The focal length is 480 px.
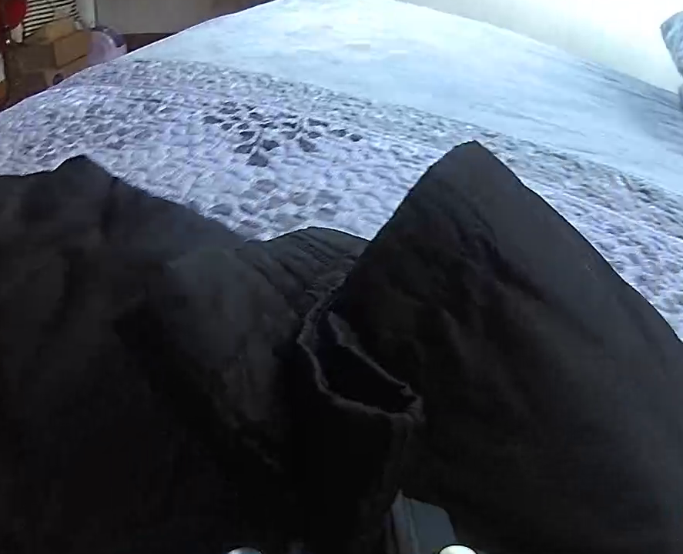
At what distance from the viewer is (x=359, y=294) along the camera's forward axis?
147 millimetres

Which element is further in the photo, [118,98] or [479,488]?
[118,98]

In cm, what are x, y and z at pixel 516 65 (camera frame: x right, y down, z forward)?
(41.7, -53.5, 103.5)

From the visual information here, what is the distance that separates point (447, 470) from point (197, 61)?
35.47 inches

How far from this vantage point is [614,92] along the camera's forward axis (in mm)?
1067

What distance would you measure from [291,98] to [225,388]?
637 millimetres

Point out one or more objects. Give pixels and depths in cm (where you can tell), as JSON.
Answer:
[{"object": "pants", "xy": [54, 345]}, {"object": "bed", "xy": [423, 52], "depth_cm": 98.4}]

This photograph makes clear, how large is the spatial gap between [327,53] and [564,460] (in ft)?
3.056

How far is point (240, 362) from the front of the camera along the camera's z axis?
122mm

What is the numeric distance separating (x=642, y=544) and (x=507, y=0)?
2237 millimetres

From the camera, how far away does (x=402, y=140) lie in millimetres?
588

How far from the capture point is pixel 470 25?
1.322m

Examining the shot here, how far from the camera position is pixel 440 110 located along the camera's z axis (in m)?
0.725

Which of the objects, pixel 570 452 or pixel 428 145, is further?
pixel 428 145

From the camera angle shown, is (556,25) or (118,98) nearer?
(118,98)

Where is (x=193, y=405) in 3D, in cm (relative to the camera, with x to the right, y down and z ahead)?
(-4.0, 3.4, 12.0)

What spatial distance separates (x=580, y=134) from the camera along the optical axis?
0.764 meters

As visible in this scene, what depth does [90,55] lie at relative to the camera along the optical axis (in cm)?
223.8
